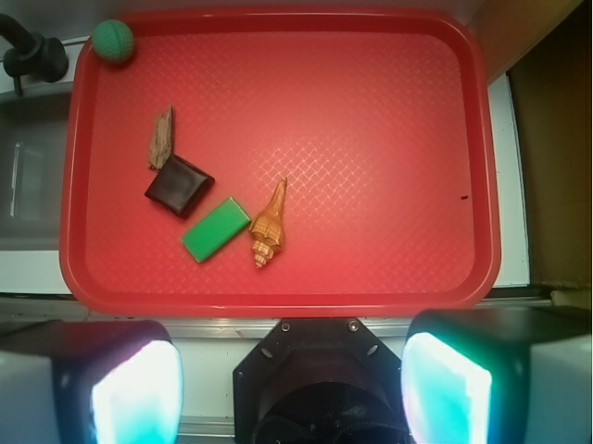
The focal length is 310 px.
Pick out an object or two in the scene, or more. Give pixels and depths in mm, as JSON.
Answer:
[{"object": "black rounded square block", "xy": [179, 185], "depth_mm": 278}, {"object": "red textured plastic tray", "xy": [372, 112], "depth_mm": 302}]

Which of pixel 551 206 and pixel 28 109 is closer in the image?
pixel 551 206

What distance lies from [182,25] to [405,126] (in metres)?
0.253

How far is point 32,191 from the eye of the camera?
0.308 meters

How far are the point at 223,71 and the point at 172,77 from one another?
0.176 ft

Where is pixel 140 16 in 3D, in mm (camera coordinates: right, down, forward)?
(-149, -222, 303)

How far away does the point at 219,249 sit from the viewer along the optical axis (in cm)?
28.8

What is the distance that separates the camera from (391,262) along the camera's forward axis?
288 millimetres

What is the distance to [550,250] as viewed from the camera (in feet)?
0.888

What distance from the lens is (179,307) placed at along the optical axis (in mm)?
278

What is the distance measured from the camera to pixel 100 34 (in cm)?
28.4

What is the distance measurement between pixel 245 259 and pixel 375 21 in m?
0.278

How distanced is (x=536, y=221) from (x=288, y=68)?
0.954 ft

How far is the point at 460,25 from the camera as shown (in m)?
0.300

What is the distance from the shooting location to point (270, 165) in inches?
11.77

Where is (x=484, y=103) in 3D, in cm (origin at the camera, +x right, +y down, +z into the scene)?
(20.0, -12.2, 28.8)
